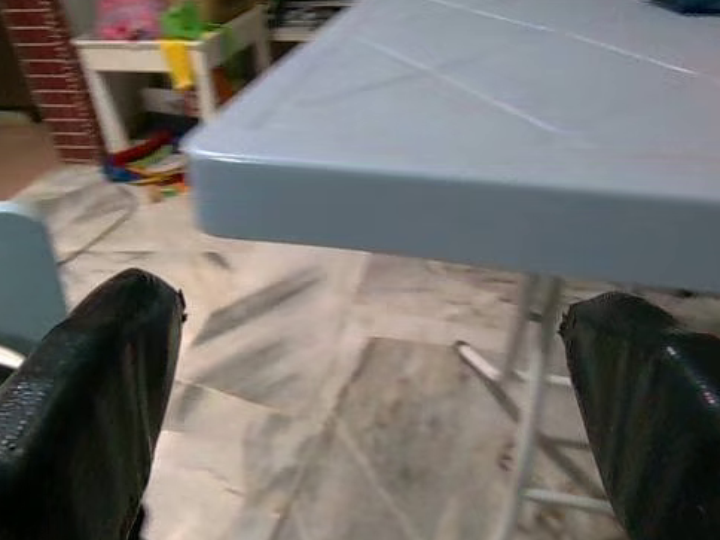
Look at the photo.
Which lies at the greater depth: the spot at pixel <597, 409> or the spot at pixel <247, 107>? the spot at pixel <247, 107>
Give the depth of the spot at pixel <552, 122> relative to the camera. 25.7 cm
the spot at pixel <304, 54> further from lens than the spot at pixel <460, 179> yes
